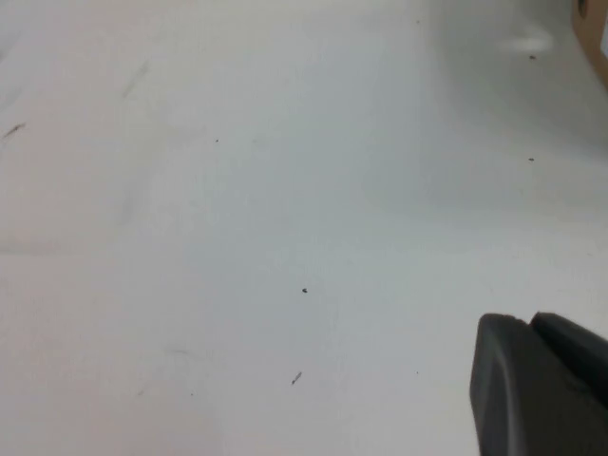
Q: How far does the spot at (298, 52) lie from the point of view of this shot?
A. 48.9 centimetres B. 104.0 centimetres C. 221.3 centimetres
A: A.
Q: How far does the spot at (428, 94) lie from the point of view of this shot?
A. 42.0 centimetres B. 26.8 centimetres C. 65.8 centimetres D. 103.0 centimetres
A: A.
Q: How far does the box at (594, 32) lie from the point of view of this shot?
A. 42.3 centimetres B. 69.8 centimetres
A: A.
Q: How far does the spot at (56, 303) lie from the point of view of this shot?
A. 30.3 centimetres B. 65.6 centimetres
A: A.
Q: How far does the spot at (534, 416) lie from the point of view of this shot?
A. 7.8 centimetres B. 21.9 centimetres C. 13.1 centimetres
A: A.
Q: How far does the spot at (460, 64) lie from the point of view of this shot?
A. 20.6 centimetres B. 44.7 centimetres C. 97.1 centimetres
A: B.
